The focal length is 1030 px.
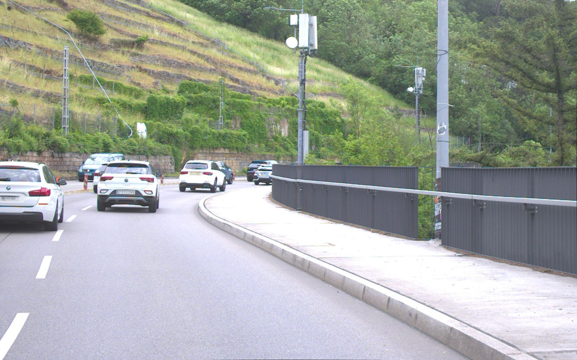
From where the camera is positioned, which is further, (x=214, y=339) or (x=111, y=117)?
(x=111, y=117)

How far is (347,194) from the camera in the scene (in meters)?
23.9

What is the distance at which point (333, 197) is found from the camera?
83.6 feet

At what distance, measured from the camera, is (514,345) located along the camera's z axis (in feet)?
25.4

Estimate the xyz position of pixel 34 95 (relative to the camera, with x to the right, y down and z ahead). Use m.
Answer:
(-17.98, -5.72, 73.42)

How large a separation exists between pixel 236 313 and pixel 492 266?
446 centimetres

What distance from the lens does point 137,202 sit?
30381mm

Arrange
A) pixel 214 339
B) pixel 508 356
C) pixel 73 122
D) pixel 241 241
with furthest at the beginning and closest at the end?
pixel 73 122, pixel 241 241, pixel 214 339, pixel 508 356

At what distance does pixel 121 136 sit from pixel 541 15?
154 ft

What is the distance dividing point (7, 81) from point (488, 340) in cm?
6799

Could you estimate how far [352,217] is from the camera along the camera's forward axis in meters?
23.3

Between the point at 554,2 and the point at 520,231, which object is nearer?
the point at 520,231

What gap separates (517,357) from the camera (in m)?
7.33

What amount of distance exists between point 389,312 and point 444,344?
1.83 m

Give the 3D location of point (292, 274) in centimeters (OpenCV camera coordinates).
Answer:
(8, 136, 1438)

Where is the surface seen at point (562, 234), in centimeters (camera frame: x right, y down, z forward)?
(342, 72, 1281)

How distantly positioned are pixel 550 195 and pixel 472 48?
1909 centimetres

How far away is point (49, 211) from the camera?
66.9ft

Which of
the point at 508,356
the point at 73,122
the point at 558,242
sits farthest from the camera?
the point at 73,122

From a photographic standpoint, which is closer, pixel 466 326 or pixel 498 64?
pixel 466 326

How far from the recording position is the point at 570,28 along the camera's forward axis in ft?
102

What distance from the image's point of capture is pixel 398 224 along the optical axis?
1985 centimetres

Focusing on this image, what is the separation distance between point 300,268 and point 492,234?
113 inches
